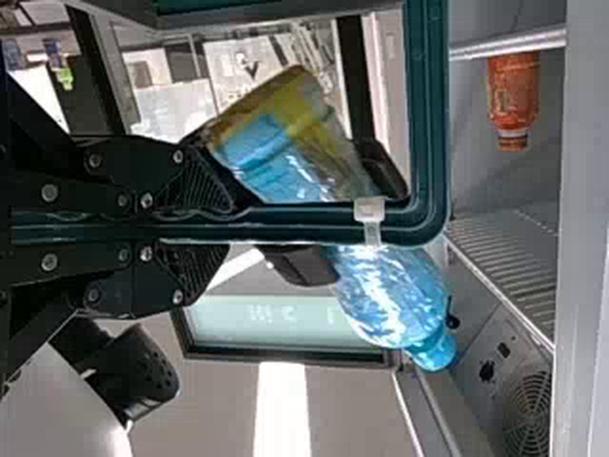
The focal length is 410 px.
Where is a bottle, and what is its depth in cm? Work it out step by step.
Pixel: (512, 71)
Opposite edges: (490, 101), (537, 101)
Apparent size = 537 - 490 = 47 px
True size ~ 5.9 cm
Depth = focal length * true size / apparent size = 410 * 5.9 / 47 = 51.5 cm
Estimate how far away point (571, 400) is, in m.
0.279
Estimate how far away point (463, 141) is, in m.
0.720
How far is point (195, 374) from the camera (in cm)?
193.1
